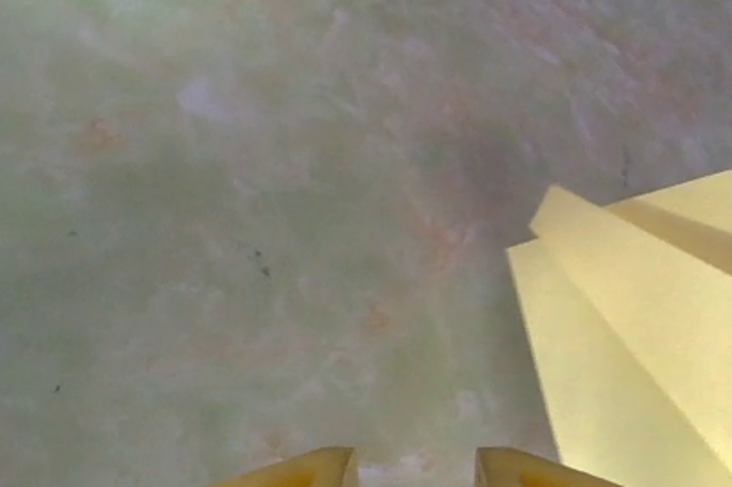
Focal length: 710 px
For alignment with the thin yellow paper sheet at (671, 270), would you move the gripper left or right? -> I'm going with right.
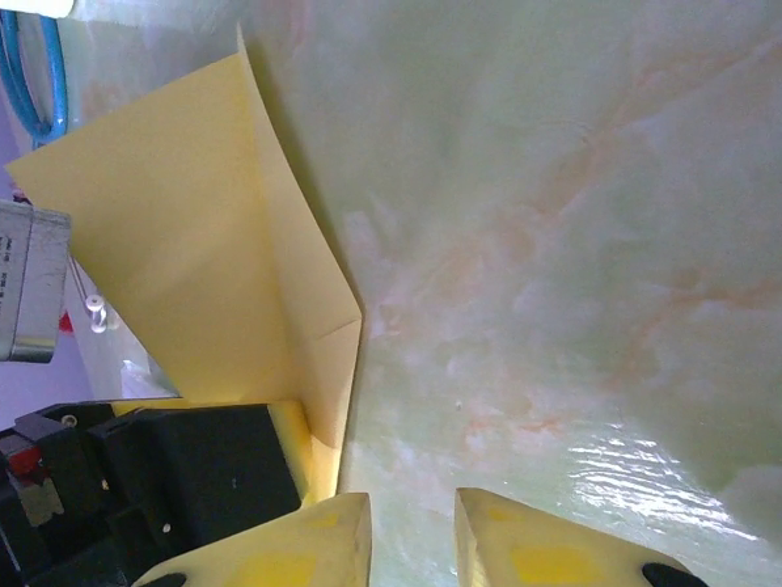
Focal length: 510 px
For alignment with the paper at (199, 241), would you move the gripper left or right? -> I'm going with left.
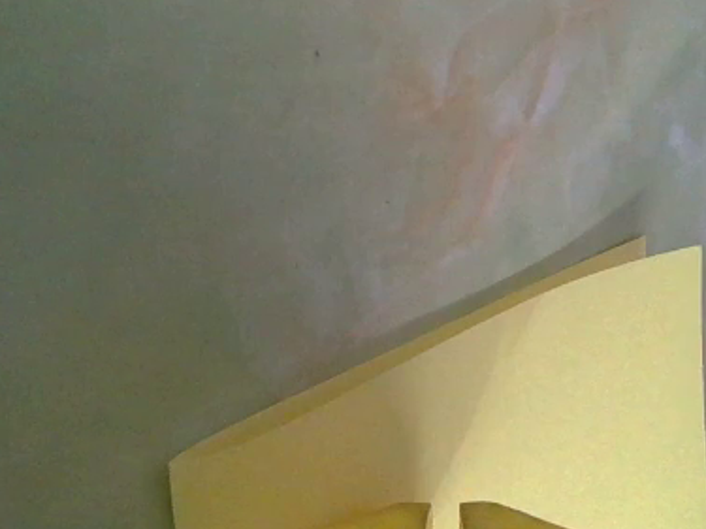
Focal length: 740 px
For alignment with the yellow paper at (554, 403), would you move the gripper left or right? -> I'm going with right.
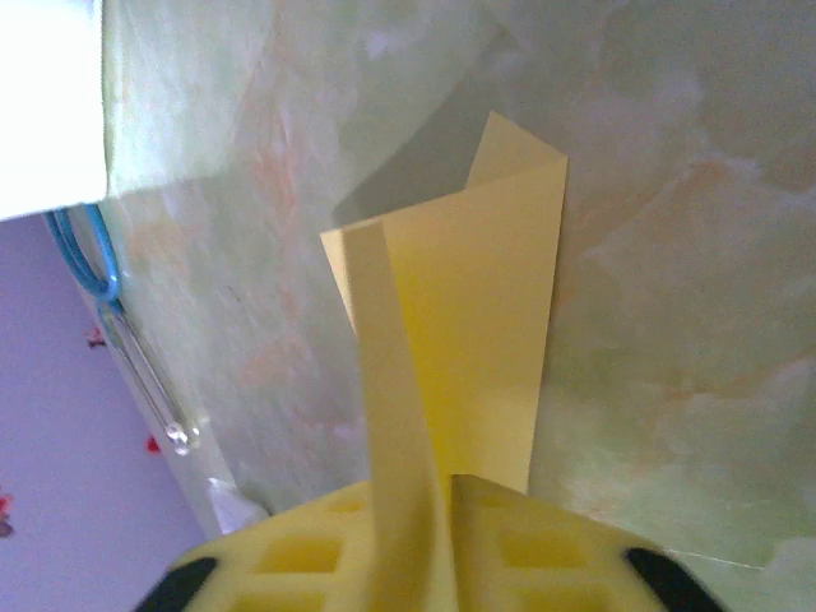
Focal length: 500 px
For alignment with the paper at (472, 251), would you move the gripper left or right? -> I'm going with right.
